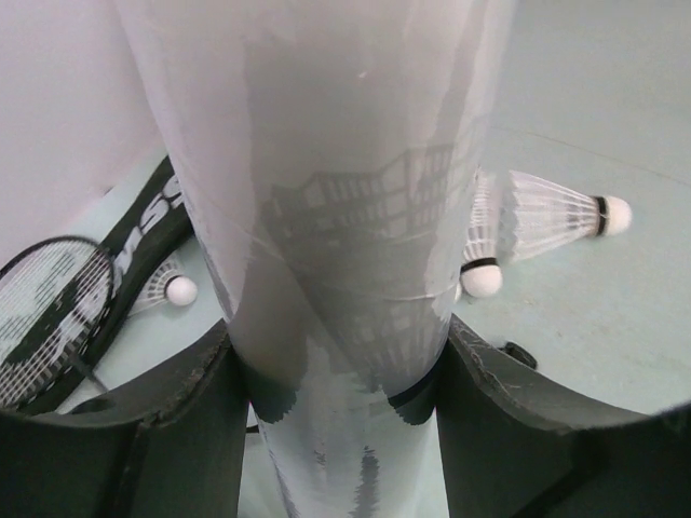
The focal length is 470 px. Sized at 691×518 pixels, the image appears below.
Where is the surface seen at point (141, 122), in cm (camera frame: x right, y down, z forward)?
(-27.0, -18.1, 61.9)

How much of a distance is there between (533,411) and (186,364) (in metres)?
0.067

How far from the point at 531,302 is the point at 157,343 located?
323 millimetres

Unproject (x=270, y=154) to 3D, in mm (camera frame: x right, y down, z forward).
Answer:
(-11, -15, 67)

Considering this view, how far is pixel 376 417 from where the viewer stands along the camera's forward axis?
11.2cm

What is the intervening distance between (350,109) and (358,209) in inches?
0.64

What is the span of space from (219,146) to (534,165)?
0.340m

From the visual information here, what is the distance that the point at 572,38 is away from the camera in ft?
1.353

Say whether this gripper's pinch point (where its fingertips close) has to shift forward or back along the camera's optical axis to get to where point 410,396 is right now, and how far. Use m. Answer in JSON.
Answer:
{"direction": "back", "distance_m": 0.036}

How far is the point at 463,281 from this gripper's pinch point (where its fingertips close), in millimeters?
182

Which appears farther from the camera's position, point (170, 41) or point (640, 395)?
point (640, 395)

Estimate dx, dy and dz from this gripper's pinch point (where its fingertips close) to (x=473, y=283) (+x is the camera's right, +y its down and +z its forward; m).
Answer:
(0.084, -0.002, 0.159)

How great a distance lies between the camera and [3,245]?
1.946ft

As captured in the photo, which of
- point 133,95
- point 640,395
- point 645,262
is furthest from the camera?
point 133,95

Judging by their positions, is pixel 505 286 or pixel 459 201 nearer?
pixel 459 201

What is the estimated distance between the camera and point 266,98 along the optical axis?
0.062m

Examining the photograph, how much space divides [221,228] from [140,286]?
40.7 cm

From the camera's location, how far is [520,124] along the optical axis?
0.386 m

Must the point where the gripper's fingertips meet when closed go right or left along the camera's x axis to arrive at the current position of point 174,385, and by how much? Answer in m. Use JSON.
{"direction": "left", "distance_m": 0.032}

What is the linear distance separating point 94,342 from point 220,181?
0.444m

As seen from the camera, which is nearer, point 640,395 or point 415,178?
point 415,178

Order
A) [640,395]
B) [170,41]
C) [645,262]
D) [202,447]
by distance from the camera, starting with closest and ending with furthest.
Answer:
[170,41], [202,447], [640,395], [645,262]

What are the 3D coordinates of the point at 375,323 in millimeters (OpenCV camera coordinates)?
(6, 12, 90)

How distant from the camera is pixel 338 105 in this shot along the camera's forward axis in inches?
2.44

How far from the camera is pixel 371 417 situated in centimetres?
11.2

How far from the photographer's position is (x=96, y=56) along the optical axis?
55.4 centimetres

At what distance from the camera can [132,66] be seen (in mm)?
581
